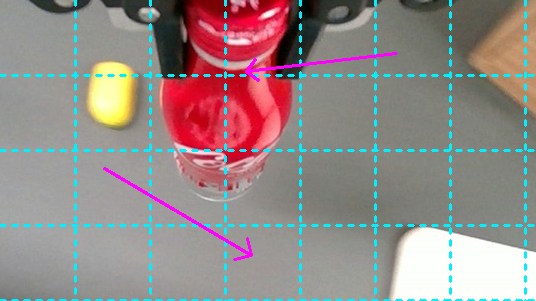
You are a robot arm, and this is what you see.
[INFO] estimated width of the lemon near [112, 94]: 61 mm.
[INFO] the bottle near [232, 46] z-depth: 116 mm.
